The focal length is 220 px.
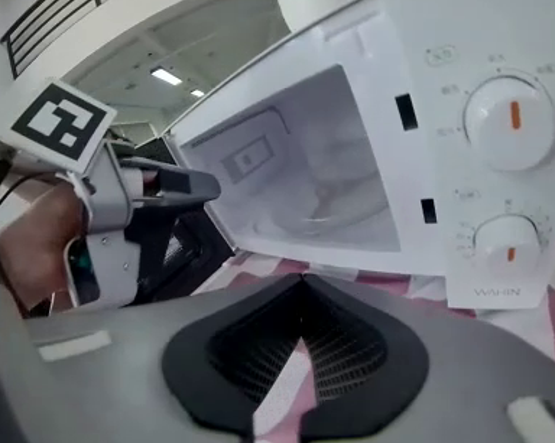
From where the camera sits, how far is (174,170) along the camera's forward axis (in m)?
0.182

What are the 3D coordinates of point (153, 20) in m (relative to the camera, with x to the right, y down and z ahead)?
(-1.276, -1.809, 1.433)

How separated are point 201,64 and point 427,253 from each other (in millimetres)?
4008

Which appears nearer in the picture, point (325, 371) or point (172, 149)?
point (325, 371)

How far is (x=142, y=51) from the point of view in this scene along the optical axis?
1.943 meters

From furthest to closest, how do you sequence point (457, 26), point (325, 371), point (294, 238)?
point (294, 238) → point (325, 371) → point (457, 26)

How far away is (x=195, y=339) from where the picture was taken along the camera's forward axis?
6.7 cm

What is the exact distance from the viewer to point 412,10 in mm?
54

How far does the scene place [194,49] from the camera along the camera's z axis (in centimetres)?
241.4

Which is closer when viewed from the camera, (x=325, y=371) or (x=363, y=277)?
(x=325, y=371)

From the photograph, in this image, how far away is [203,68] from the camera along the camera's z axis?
3041 millimetres

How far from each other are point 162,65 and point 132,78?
48.8 centimetres

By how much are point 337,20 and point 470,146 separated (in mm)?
108

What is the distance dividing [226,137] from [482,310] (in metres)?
0.429

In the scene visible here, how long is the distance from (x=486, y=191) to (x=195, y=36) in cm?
327.9

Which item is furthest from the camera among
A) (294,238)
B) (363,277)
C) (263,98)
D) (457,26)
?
(294,238)

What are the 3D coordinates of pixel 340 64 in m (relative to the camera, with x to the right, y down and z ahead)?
(0.039, -0.101, 0.114)

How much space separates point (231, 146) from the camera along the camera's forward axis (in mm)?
396

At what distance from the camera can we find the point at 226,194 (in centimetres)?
40.0

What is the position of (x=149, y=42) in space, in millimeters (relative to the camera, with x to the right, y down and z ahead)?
(-1549, -1918, 1824)

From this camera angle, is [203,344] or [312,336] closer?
[203,344]

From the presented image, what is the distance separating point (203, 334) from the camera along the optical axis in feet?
0.228

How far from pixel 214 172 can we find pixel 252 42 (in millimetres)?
3643
